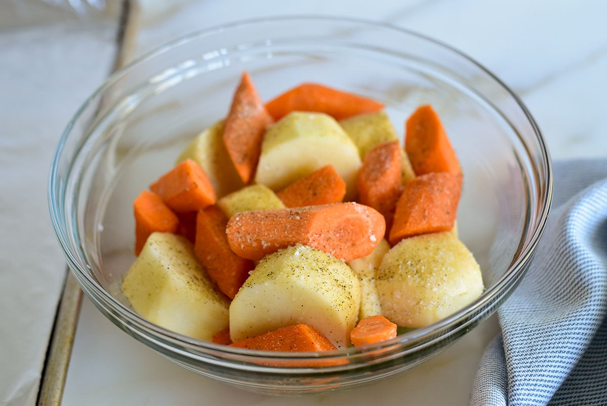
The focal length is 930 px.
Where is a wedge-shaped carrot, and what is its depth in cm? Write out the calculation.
Location: (307, 230)
Opposite edges: (227, 233), (385, 228)
Size in the image = sqrt((385 - 227)**2 + (233 - 228)**2) = 158 px
Physical size ~ 6.7 cm
Depth = focal length * physical size / size in the image = 930 * 6.7 / 158 = 39.4 cm
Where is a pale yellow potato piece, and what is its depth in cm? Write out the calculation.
Location: (297, 295)
Opposite edges: (231, 302), (359, 289)
Size in the image = sqrt((359 - 231)**2 + (302 - 289)**2) = 129 px
Physical size ~ 5.2 cm
Depth = focal length * physical size / size in the image = 930 * 5.2 / 129 = 37.5 cm
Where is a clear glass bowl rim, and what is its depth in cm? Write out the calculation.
Location: (339, 354)
Opposite edges: (51, 211), (539, 237)
Size in the image = sqrt((539 - 51)**2 + (237 - 211)**2) = 489 px
Physical size ~ 19.5 cm
Depth = focal length * physical size / size in the image = 930 * 19.5 / 489 = 37.1 cm
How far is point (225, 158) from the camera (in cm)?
46.2
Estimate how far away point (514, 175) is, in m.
0.460
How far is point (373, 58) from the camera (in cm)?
52.6
